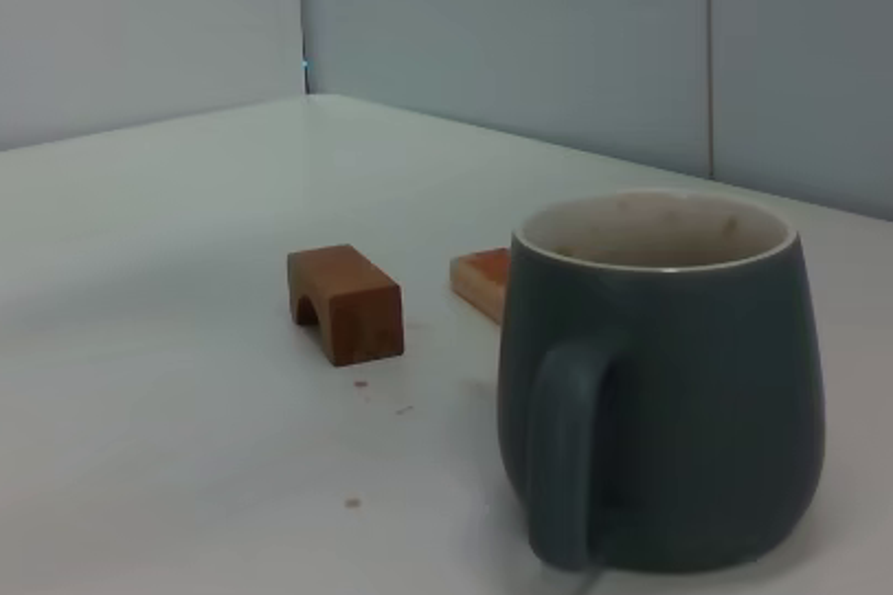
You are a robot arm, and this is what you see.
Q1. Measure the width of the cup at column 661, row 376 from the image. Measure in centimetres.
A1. About 8.8 centimetres.

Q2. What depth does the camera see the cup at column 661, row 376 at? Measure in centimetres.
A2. About 34.7 centimetres.

